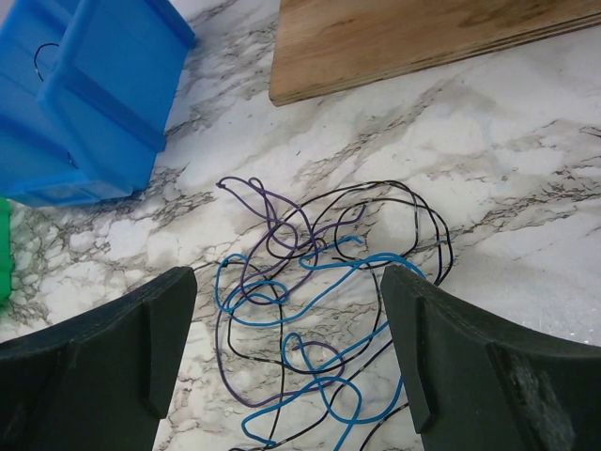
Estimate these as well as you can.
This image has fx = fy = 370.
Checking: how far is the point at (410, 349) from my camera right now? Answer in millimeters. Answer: 114 millimeters
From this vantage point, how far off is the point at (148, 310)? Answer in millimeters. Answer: 103 millimeters
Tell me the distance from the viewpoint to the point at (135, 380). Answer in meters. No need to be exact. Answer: 0.10 meters
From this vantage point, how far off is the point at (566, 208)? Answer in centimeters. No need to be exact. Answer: 20 centimeters
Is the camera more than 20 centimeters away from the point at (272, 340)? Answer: yep
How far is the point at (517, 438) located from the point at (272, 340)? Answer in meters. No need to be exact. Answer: 0.19 meters
